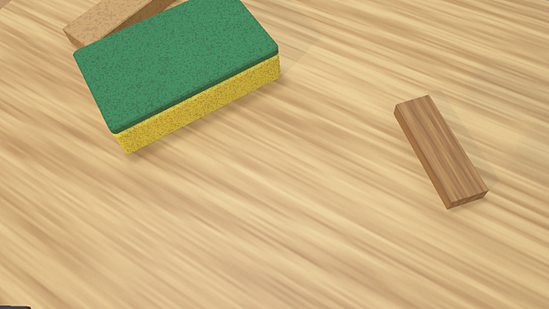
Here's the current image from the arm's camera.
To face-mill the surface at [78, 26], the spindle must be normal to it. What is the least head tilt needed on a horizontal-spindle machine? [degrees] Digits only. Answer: 90
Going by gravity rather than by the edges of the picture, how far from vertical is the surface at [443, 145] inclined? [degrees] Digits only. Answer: 90
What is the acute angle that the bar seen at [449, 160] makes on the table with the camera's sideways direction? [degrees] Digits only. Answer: 73
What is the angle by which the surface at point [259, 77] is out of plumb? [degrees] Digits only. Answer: 0
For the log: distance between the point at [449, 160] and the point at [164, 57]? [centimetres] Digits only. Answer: 18
